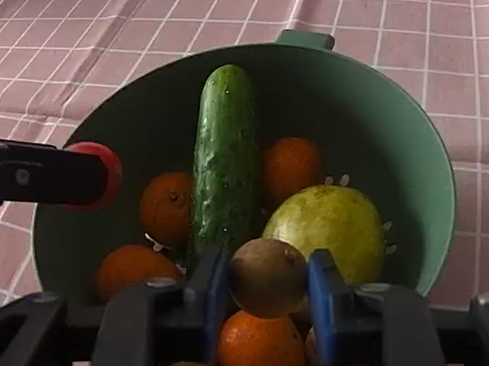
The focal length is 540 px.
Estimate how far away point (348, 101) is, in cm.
28.9
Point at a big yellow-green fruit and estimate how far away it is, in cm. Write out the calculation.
Location: (332, 218)
Edges: (287, 200), (384, 254)
Apparent span = sqrt((384 - 287)**2 + (254 - 200)**2) = 111 px
Actual span ~ 5.2 cm
Distance from the camera = focal length * actual span / apparent span = 540 * 5.2 / 111 = 25.3 cm
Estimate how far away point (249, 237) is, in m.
0.258
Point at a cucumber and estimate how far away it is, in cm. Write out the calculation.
Location: (227, 159)
Edges: (193, 166), (259, 168)
Apparent span = sqrt((259 - 193)**2 + (168 - 166)**2) = 66 px
Actual span ~ 3.3 cm
Distance from the camera = focal length * actual span / apparent span = 540 * 3.3 / 66 = 27.0 cm
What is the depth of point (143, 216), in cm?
29.3
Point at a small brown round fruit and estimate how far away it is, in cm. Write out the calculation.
Location: (267, 270)
Edges: (268, 239), (268, 318)
Apparent span = 318 - 239 = 79 px
Actual span ~ 2.0 cm
Distance from the camera = focal length * actual span / apparent span = 540 * 2.0 / 79 = 13.7 cm
